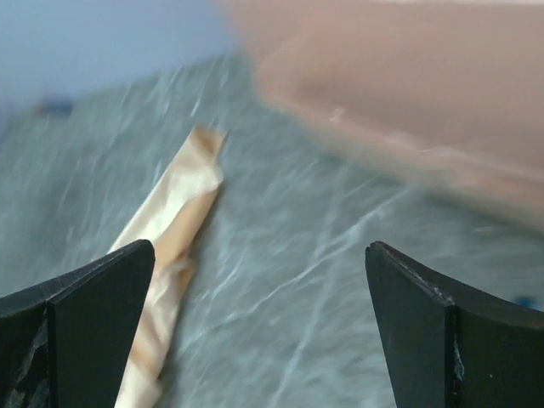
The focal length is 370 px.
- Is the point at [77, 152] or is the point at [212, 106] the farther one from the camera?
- That's the point at [77, 152].
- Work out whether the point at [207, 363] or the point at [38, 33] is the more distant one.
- The point at [38, 33], I'd say.
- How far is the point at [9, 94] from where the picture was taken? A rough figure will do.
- The depth is 0.73m.
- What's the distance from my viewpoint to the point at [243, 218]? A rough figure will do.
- Somewhere near 0.40m.
